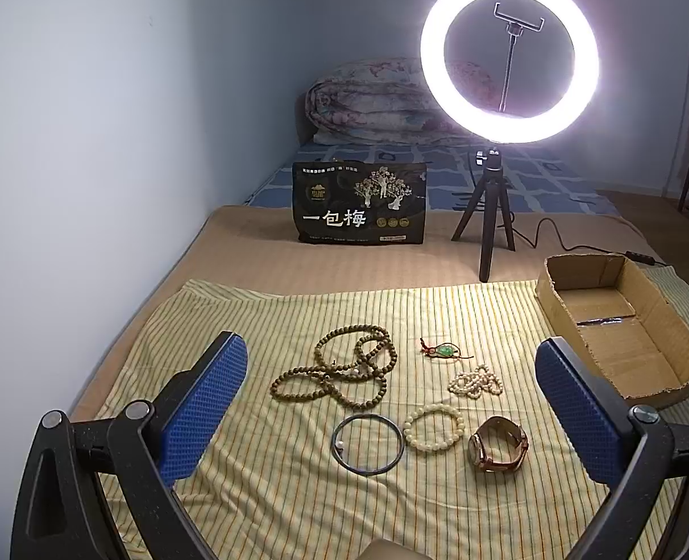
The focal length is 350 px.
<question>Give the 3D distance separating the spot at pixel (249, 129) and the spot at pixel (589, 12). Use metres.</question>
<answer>1.75 metres</answer>
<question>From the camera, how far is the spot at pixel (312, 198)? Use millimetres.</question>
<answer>596 millimetres</answer>
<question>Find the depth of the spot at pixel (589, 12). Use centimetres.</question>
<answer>103 centimetres</answer>
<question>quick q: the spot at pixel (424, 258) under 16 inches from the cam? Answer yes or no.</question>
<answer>no</answer>
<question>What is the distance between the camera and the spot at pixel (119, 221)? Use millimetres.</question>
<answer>449 millimetres</answer>
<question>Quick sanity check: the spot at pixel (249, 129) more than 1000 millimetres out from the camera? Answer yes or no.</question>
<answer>no</answer>
